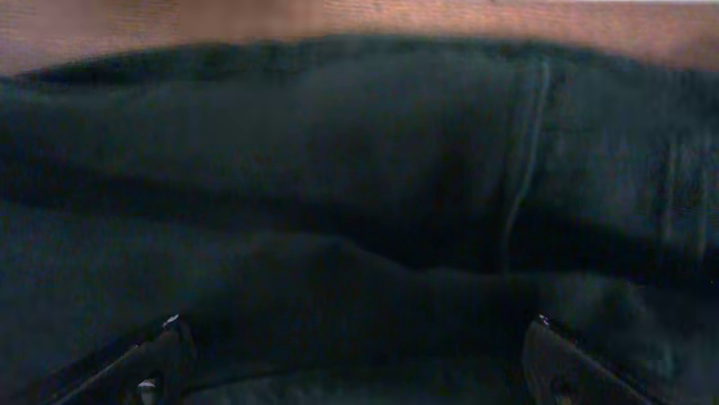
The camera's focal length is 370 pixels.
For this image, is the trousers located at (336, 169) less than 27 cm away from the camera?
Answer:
Yes
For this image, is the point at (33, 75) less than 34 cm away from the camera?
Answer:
Yes
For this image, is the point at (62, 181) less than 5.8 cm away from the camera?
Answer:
No
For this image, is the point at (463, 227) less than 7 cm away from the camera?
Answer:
No
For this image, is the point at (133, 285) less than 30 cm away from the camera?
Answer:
Yes
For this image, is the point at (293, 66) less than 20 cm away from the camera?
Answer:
Yes
